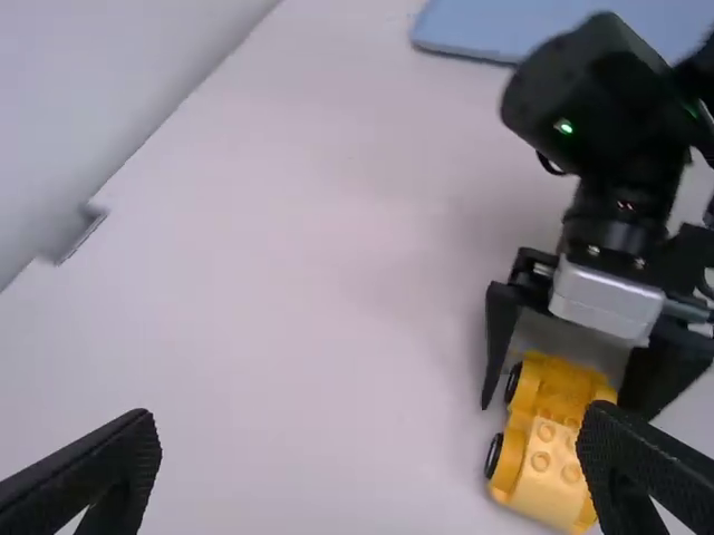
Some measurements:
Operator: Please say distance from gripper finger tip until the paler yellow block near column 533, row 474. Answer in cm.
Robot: Approximately 17.5 centimeters.
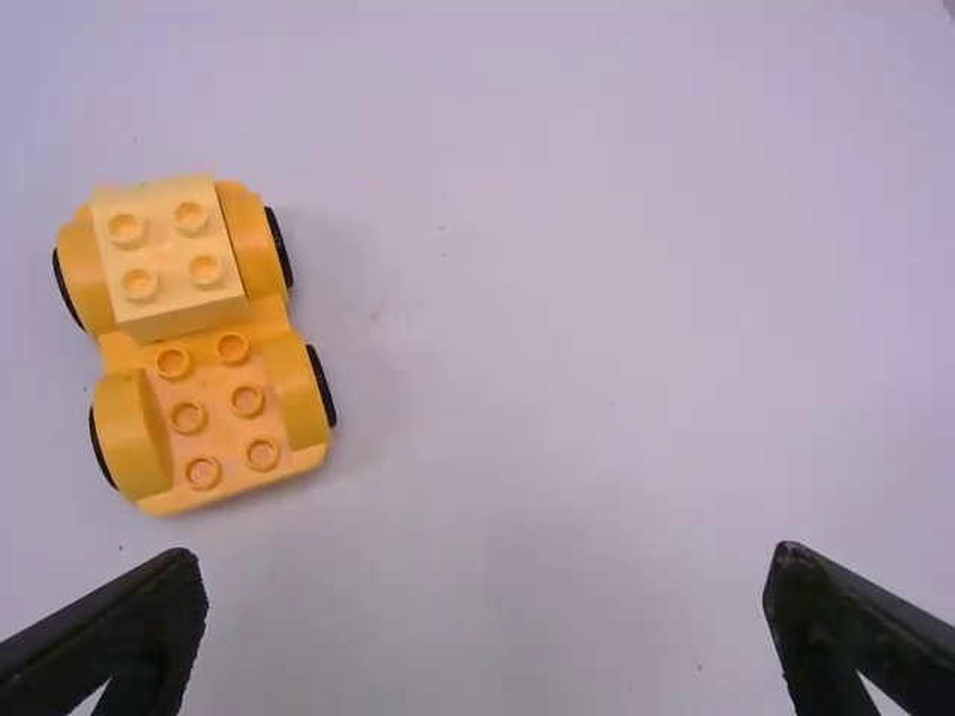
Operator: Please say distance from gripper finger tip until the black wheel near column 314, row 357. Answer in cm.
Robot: Approximately 10.0 centimeters.
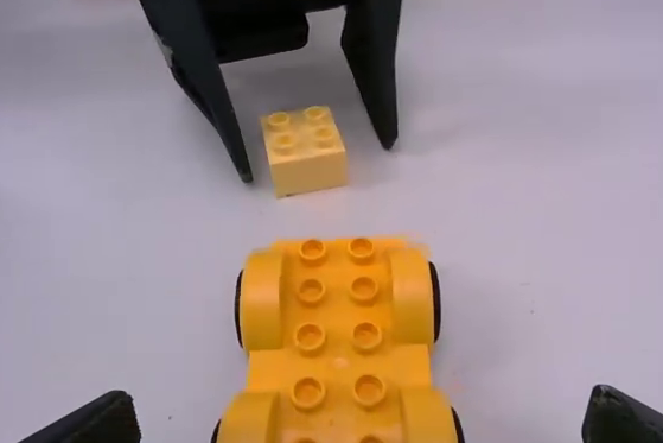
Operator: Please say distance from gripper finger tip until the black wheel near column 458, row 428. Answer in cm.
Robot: Approximately 3.3 centimeters.
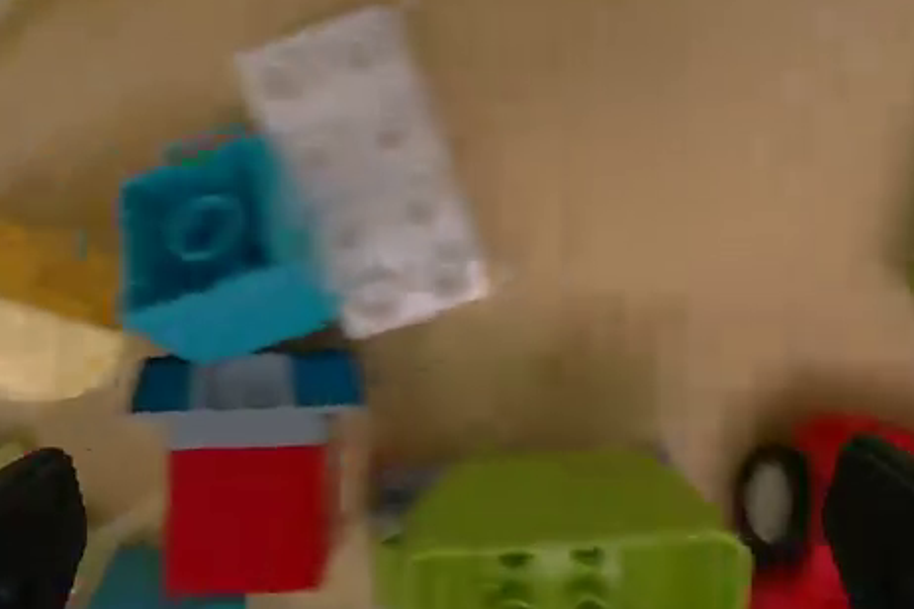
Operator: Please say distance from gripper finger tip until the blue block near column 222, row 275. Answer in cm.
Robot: Approximately 7.1 centimeters.
